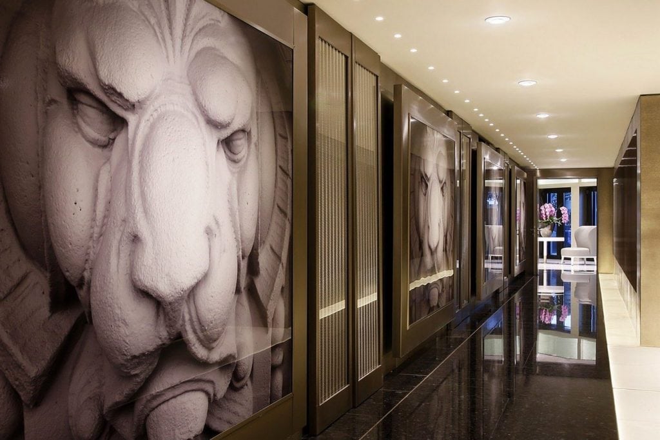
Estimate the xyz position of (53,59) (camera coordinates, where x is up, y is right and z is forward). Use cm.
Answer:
(57, -98, 225)

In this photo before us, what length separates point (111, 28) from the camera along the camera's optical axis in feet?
8.21

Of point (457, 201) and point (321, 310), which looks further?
point (457, 201)

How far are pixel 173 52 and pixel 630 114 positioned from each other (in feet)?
26.3

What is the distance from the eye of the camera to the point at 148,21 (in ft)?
8.98

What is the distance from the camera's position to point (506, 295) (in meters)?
13.0

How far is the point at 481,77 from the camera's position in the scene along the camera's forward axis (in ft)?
22.3

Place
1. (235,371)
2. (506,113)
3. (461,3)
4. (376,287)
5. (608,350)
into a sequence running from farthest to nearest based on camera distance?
(506,113)
(608,350)
(376,287)
(461,3)
(235,371)

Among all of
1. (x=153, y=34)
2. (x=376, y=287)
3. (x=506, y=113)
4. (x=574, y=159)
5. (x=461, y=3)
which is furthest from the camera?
(x=574, y=159)

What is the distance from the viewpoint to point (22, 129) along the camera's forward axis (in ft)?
7.00

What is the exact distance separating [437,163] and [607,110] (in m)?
3.09

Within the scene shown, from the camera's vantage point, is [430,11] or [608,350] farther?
[608,350]

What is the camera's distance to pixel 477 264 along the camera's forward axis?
10320mm

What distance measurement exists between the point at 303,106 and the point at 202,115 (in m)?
1.28

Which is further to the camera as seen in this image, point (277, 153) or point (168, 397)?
point (277, 153)

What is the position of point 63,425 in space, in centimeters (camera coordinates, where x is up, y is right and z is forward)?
(-75, -97, 231)

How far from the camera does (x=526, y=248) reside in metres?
18.5

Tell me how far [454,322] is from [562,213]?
18118mm

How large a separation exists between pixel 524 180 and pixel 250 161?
15.4 metres

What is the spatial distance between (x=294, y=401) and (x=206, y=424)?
110 centimetres

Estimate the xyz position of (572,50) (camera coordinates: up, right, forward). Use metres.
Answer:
(1.52, 2.18, 5.71)

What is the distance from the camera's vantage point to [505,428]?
4.55 metres

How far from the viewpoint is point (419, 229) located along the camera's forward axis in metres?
6.70
